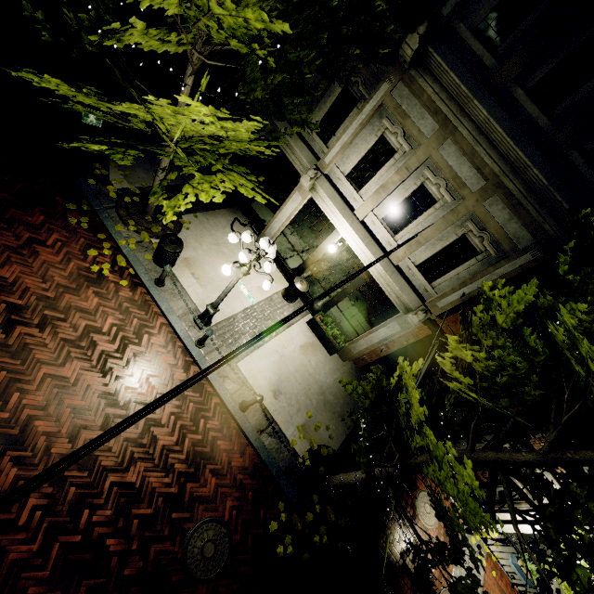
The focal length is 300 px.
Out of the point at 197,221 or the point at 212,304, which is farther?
the point at 197,221

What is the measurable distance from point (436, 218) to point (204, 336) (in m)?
6.52

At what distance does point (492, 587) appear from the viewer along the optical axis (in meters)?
9.47

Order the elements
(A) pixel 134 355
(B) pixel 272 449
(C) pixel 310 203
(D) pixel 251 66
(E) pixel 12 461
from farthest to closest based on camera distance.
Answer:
(C) pixel 310 203 > (B) pixel 272 449 > (A) pixel 134 355 > (E) pixel 12 461 > (D) pixel 251 66

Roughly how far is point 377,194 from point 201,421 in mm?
7254

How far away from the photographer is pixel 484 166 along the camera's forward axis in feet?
20.9

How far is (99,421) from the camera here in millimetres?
5988

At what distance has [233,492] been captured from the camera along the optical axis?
6.73 m

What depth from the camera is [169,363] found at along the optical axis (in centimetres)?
732

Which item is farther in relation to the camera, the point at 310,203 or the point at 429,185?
the point at 310,203

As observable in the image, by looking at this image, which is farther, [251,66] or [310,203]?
[310,203]

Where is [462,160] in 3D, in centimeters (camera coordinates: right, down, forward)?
(369, -305, 661)

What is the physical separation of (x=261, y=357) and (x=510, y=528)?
9468 mm

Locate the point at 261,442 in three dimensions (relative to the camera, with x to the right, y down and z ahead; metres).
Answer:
(-0.90, 3.67, 7.50)

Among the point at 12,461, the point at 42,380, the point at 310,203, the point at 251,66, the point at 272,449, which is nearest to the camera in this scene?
the point at 251,66

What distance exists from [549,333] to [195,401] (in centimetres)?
713

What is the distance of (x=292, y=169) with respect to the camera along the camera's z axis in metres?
9.68

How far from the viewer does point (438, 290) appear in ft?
26.3

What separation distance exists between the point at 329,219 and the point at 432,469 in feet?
21.9

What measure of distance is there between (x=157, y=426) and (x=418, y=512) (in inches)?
326

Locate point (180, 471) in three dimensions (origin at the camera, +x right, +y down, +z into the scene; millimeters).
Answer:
(-2489, 3739, 6348)

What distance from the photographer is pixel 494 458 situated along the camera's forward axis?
481cm

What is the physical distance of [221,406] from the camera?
7531mm
